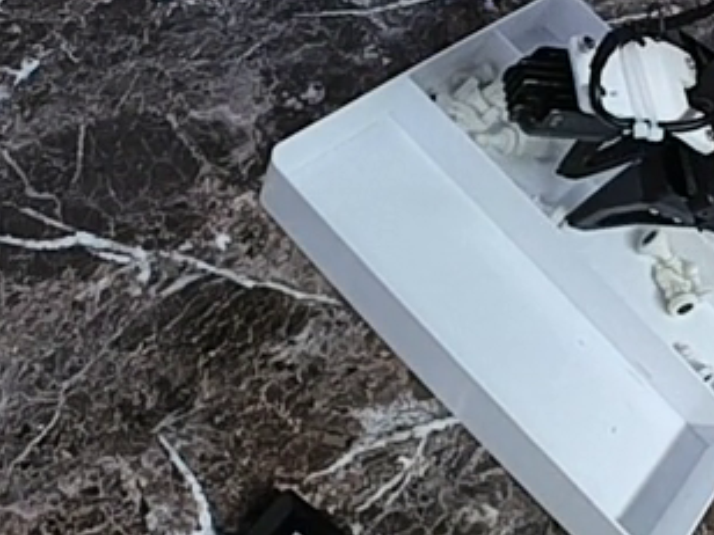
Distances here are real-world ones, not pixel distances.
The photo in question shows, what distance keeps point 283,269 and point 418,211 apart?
0.264 ft

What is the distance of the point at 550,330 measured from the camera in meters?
0.403

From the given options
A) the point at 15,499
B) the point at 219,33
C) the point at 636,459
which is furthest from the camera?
the point at 219,33

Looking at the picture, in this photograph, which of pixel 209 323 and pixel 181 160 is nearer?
pixel 209 323

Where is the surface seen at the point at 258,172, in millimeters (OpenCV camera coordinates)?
(-50, -48, 401)

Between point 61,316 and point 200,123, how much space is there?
12.8 cm

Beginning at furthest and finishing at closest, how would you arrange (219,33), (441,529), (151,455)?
(219,33) > (441,529) > (151,455)

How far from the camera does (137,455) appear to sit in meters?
0.318

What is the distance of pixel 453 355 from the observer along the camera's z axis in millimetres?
341

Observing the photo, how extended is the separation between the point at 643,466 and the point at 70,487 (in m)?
0.270

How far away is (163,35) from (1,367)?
0.676 feet

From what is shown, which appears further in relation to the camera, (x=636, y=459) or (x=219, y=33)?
(x=219, y=33)

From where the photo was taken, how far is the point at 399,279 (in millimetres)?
391

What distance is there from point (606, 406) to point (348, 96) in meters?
0.222

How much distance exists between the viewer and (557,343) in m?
0.399

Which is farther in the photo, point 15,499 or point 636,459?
point 636,459

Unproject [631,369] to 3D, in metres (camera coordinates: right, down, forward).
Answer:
(0.145, 0.056, 0.404)

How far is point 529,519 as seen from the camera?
35.5 centimetres

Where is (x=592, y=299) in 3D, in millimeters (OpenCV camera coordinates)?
(122, 18, 402)

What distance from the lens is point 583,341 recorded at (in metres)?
0.404

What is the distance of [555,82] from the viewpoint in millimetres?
314

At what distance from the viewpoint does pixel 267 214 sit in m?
0.390

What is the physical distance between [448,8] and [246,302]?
258 mm
